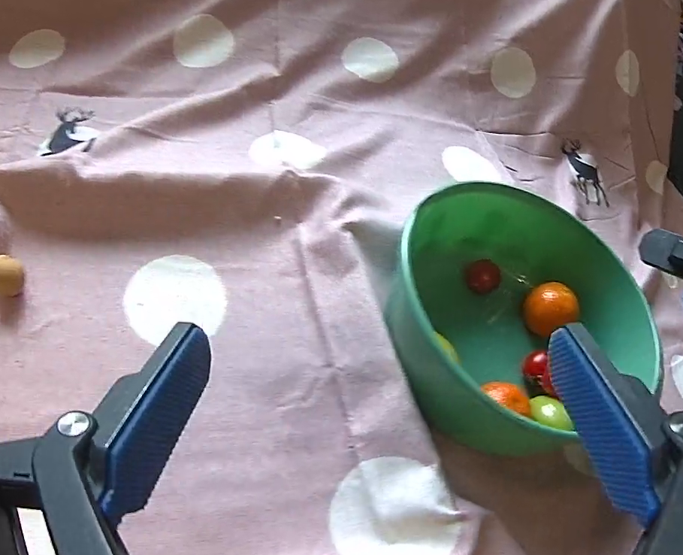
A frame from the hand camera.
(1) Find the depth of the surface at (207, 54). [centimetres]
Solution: Approx. 42.5 cm.
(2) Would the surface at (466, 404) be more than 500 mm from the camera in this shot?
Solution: No.
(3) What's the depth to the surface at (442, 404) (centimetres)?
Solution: Approx. 24.4 cm.
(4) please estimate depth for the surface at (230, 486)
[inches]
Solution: Approx. 8.9 in.
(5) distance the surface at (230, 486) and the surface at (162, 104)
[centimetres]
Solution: Approx. 33.2 cm.
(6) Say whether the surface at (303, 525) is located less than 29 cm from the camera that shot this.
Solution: Yes.
